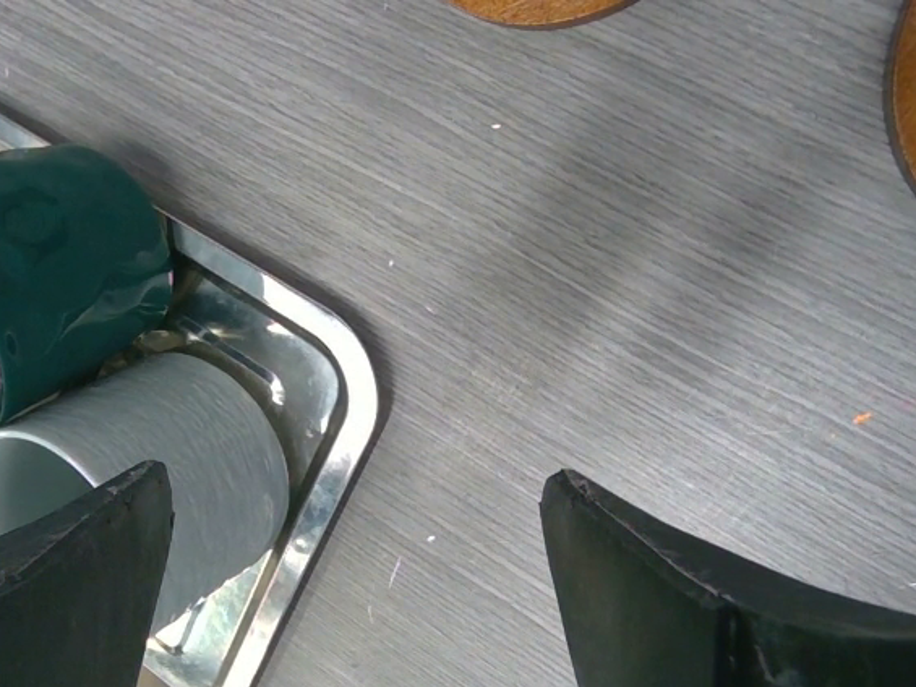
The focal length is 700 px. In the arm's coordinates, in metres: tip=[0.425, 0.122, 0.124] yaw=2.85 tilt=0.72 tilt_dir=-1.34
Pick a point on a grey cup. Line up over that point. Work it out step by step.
Grey cup: pixel (177, 436)
Going straight down, the gripper lands at: (484, 373)
Error right in the image ≈ -0.100 m
Error up in the image ≈ -0.023 m
Image right, in the arm's axes = (cos(yaw), sin(yaw)) = (cos(2.85), sin(2.85)) = (-0.958, 0.287)
Image up, in the arm's axes = (-sin(yaw), cos(yaw)) = (-0.287, -0.958)
Move = error right * image right + error up * image up = -0.100 * (-0.958, 0.287) + (-0.023) * (-0.287, -0.958) = (0.102, -0.007) m
Target = tip + move = (0.425, 0.122) + (0.102, -0.007) = (0.527, 0.115) m
Distance to move = sqrt(0.102^2 + (-0.007)^2) = 0.102 m
Lined up before moving (within 0.02 m)? 0.102 >= 0.02, so no
